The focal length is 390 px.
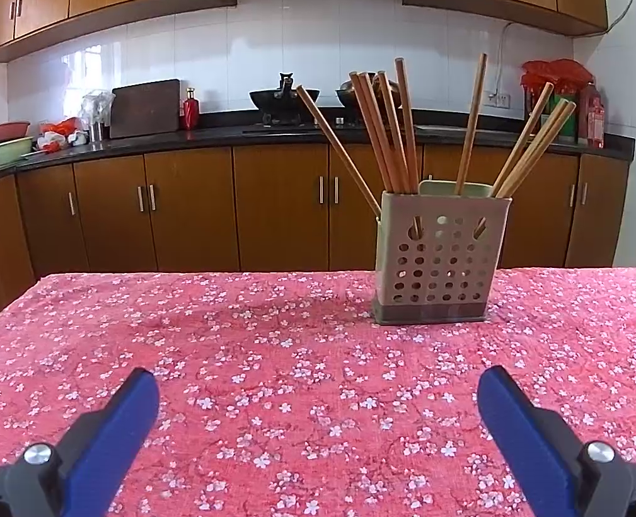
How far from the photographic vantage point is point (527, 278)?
1.695 ft

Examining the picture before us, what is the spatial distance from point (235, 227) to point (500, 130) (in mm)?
1595

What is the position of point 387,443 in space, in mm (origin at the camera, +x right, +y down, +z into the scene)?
(50, 134, 255)

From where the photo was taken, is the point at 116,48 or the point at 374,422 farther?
the point at 116,48

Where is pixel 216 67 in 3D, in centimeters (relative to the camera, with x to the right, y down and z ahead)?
(-55.4, -104.3, 188.6)

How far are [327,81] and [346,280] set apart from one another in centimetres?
172.3

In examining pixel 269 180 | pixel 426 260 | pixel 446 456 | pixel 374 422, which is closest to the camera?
pixel 446 456

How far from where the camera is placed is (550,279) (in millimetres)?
517

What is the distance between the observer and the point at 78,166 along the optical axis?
58.16 inches

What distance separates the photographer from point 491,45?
72.53 inches

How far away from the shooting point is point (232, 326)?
409 mm

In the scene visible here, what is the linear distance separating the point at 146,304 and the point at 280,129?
1.289 m

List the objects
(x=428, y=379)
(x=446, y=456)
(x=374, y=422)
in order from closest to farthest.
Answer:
(x=446, y=456), (x=374, y=422), (x=428, y=379)

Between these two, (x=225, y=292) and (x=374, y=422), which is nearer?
(x=374, y=422)

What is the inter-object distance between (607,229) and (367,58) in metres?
1.588

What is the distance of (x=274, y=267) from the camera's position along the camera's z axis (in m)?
1.675

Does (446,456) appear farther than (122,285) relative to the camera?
No

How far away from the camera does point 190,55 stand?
1.853m

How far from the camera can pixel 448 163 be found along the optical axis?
59.95 inches

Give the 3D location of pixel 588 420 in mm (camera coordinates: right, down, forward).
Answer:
(228, 136, 247)

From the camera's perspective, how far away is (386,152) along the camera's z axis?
1.074 feet

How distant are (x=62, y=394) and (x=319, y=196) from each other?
1357mm

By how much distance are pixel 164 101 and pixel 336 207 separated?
1163 mm
